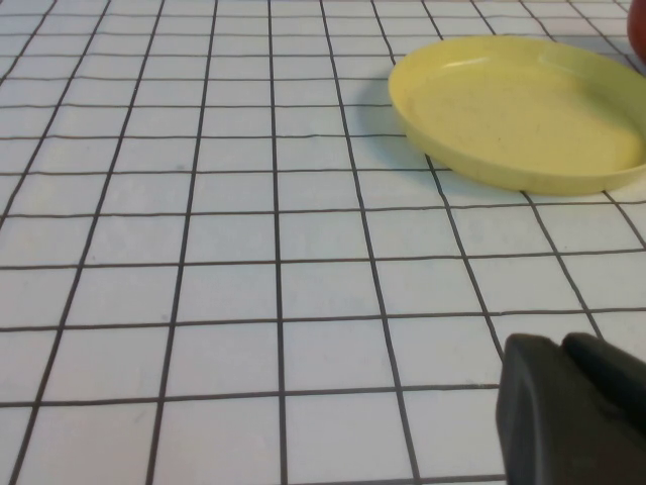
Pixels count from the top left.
Question: Guess how far the point at <54, 70> is from the lens.
Answer: Somewhere near 17.8 inches.

Question: Compute the depth of the point at <554, 392> in camera coordinates.
Answer: 3.5 inches from the camera.

Question: I need to know: is the point at <380, 431> over 17 inches from the camera? (yes/no)
Answer: no

Question: For this image, determine the depth of the point at <414, 226>.
Answer: Around 13.0 inches.

Question: What's the distance to the point at <386, 347> from the camera position?
Answer: Looks like 10.7 inches.

Question: From the camera's viewpoint, is the point at <207, 81> closer in than the point at <191, 311>? (yes/no)
Answer: no

Question: What's the length of the vector from the point at <554, 392> to the point at <207, 81>?
Answer: approx 15.9 inches

